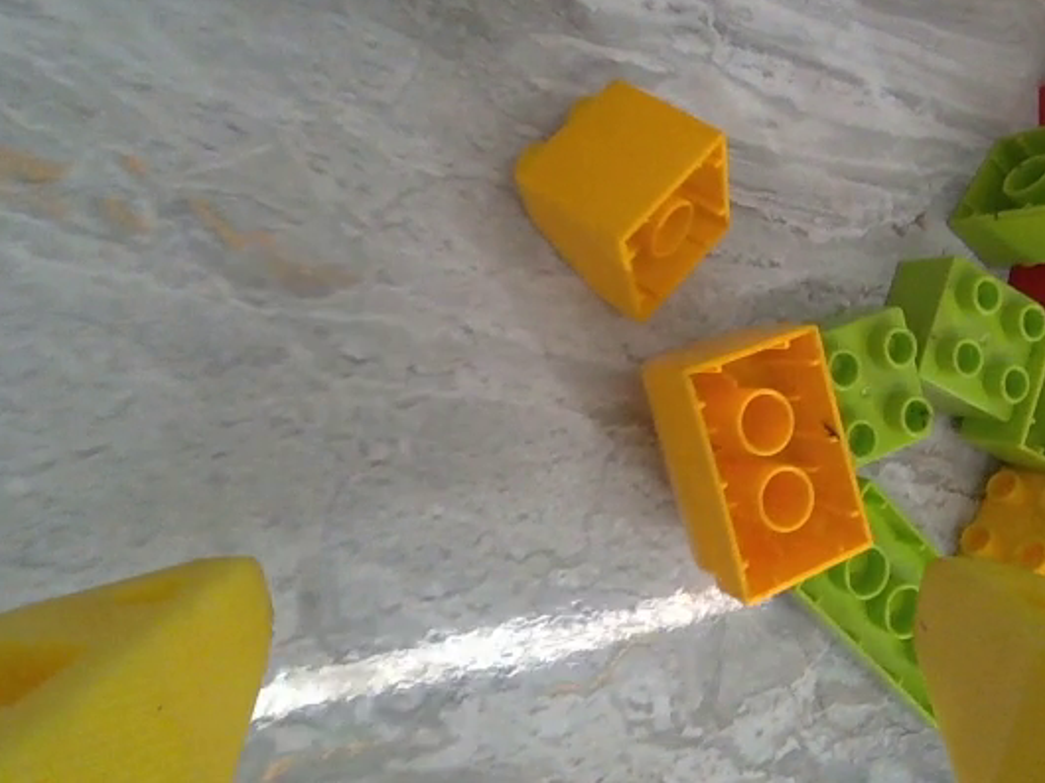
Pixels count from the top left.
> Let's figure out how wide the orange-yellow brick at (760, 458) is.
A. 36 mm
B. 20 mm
A.
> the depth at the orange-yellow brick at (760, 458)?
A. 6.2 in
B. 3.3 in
A.
